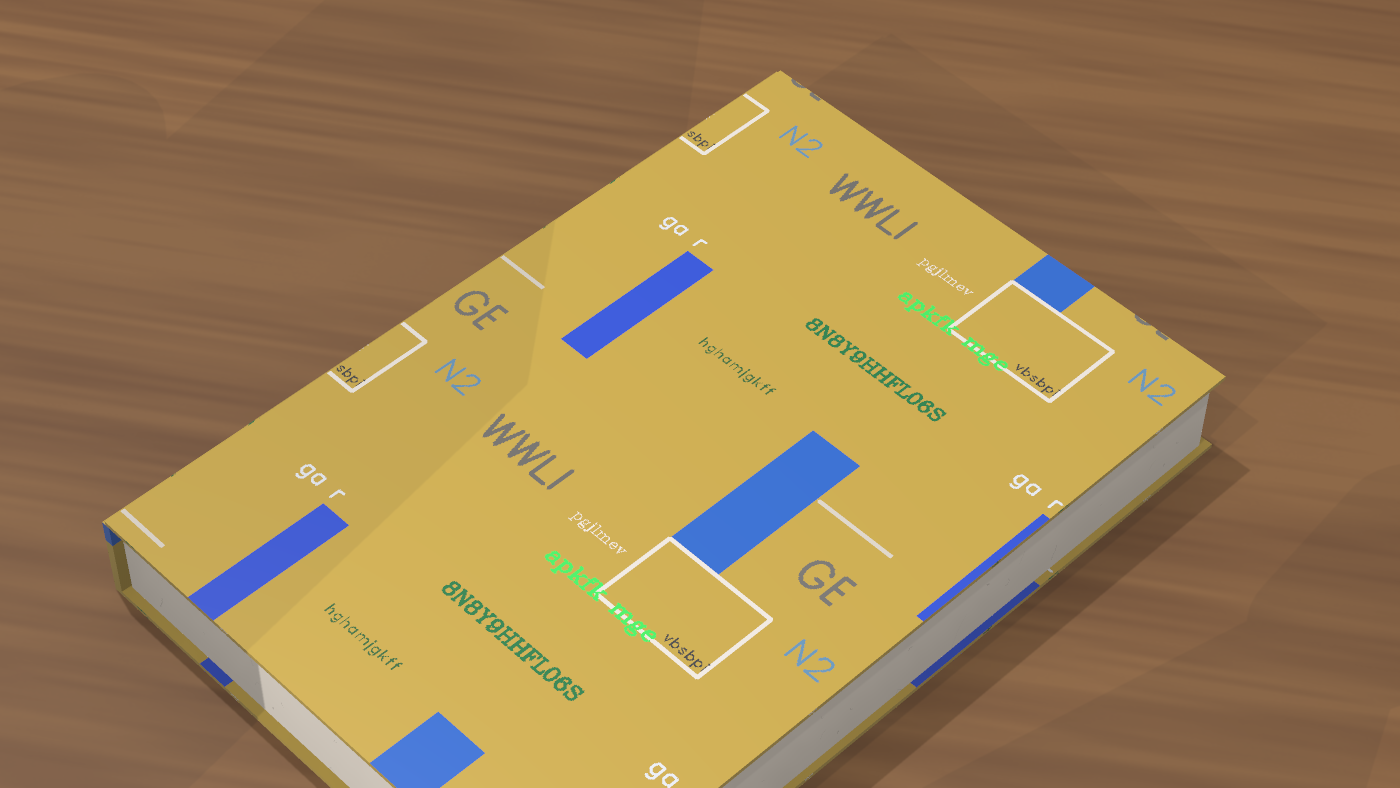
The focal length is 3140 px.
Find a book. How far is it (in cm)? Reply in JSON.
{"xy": [670, 479], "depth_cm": 56.3}
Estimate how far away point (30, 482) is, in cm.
58.8
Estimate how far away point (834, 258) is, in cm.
60.1
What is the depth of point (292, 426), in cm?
57.1
